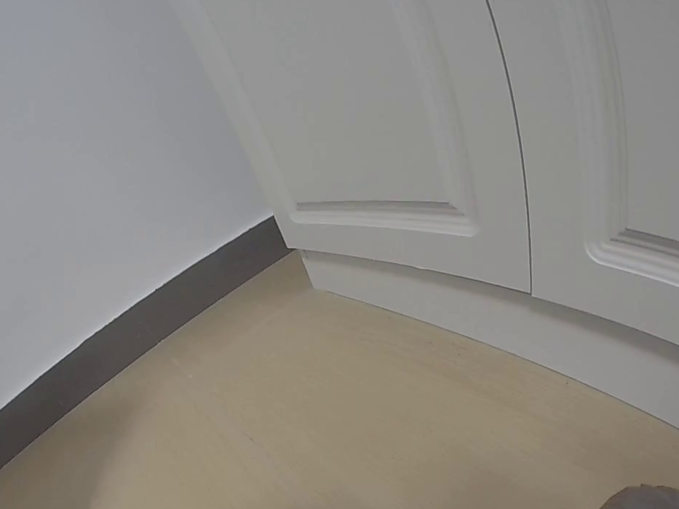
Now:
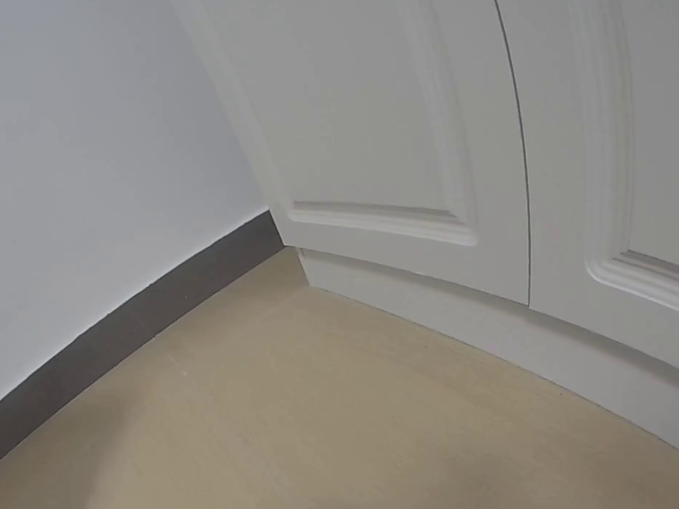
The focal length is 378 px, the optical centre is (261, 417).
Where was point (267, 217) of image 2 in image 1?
[271, 223]
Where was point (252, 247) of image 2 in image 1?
[256, 253]
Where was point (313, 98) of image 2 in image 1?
[313, 99]
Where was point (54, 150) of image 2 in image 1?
[61, 158]
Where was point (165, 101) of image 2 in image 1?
[170, 110]
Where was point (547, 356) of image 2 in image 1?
[552, 345]
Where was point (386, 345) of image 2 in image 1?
[391, 342]
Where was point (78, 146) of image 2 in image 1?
[84, 154]
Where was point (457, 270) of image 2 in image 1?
[458, 263]
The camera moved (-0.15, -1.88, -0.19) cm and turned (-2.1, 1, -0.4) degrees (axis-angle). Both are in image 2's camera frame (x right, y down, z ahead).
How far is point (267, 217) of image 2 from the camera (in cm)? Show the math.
Same point in image 1: (271, 223)
Lens distortion: too large to triangulate
Depth ≈ 73.4 cm
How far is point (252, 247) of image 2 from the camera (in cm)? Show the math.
Same point in image 1: (256, 253)
Lens distortion: too large to triangulate
Depth ≈ 75.1 cm
